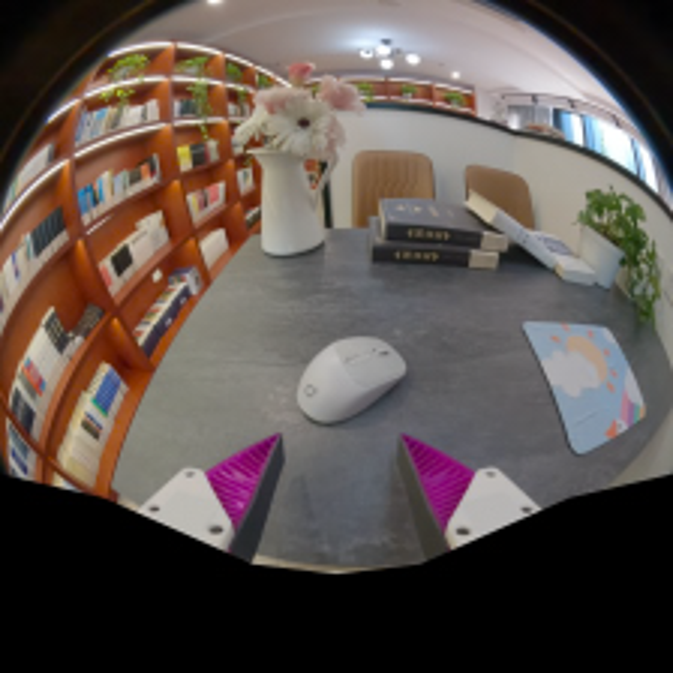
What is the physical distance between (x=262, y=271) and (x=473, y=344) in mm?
350

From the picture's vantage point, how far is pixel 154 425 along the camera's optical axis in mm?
224

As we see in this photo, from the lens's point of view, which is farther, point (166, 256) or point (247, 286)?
point (166, 256)

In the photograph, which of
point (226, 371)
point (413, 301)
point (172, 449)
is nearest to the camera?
point (172, 449)

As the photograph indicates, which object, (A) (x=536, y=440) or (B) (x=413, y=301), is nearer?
(A) (x=536, y=440)

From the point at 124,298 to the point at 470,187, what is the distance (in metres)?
1.642

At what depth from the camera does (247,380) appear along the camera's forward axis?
0.268 m

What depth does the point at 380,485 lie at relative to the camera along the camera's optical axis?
0.181 metres

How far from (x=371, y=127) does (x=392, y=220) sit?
1097 mm

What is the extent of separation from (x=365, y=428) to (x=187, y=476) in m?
0.161

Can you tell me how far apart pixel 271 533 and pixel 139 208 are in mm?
1880

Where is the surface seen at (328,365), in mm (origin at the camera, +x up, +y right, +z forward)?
(-25, -7, 228)

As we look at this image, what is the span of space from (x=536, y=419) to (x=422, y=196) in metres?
1.232

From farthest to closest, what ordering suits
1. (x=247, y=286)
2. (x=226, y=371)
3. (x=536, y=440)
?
(x=247, y=286) → (x=226, y=371) → (x=536, y=440)

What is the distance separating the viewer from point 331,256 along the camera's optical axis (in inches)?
17.99

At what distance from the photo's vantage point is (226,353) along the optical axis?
29.9 cm

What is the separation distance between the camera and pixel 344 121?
102.6cm

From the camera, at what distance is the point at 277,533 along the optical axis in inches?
6.06

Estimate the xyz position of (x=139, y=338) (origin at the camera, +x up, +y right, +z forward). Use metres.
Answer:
(-0.014, -1.159, 1.216)

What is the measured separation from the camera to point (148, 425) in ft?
0.732

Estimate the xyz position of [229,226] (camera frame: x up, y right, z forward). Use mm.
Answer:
(1051, -1037, 2236)

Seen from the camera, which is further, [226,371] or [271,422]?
[226,371]

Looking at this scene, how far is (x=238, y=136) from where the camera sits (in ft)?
1.087
